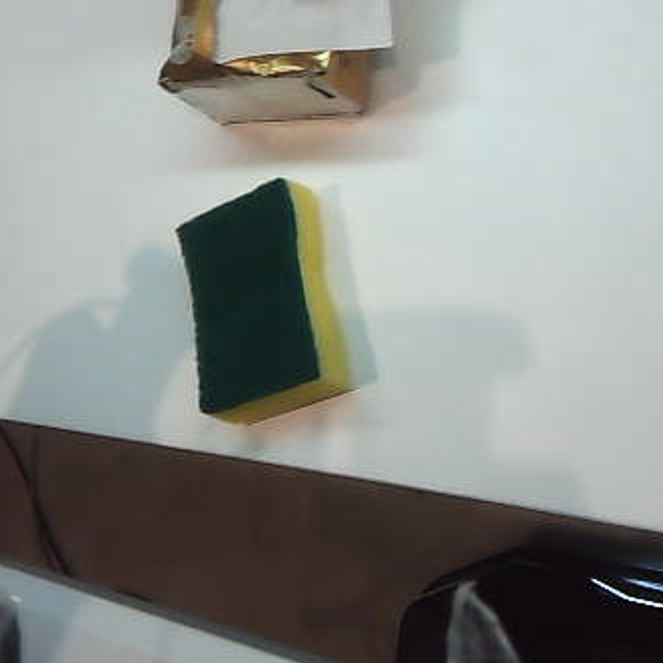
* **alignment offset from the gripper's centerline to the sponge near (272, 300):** left: 2.1 centimetres; down: 16.2 centimetres
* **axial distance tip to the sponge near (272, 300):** 29.1 centimetres
